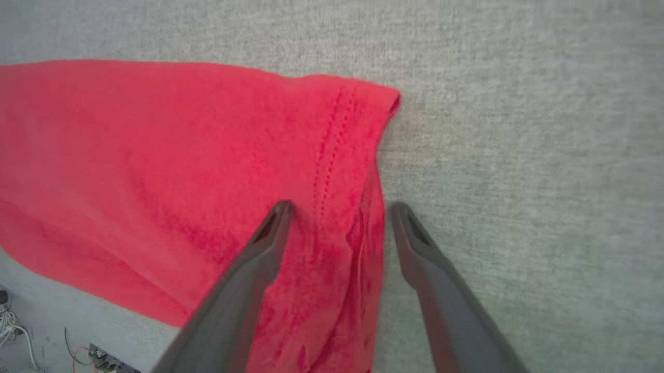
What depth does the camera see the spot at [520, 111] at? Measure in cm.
8.0 centimeters
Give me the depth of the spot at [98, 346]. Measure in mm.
200 millimeters
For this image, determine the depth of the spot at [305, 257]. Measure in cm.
11.0 centimeters
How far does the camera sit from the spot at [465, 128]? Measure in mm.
85 millimeters
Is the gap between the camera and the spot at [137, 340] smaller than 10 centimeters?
no
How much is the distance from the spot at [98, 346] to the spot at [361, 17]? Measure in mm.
299 millimeters
